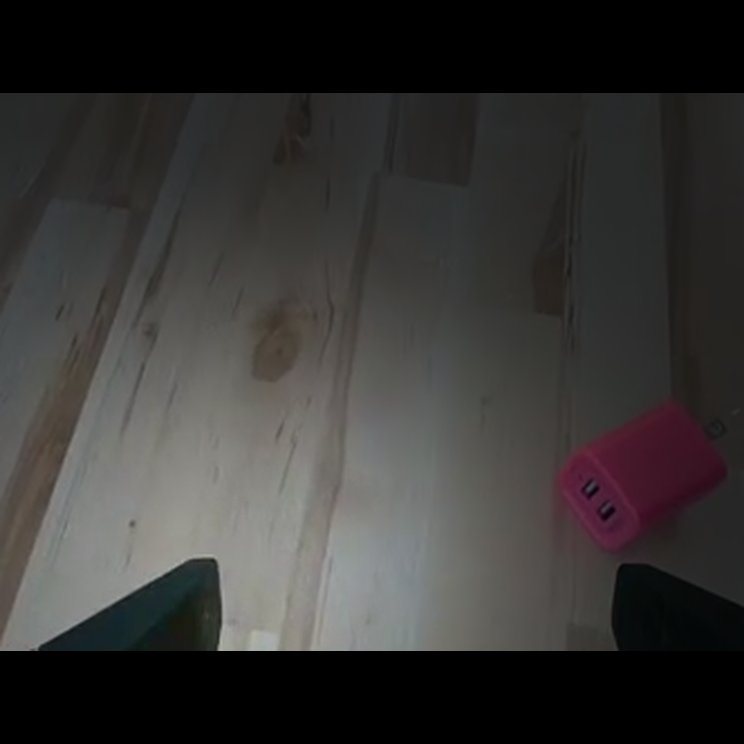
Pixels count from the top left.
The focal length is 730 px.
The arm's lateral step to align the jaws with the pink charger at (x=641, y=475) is 83 mm right.
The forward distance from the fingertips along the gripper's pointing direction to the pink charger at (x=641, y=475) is 122 mm.
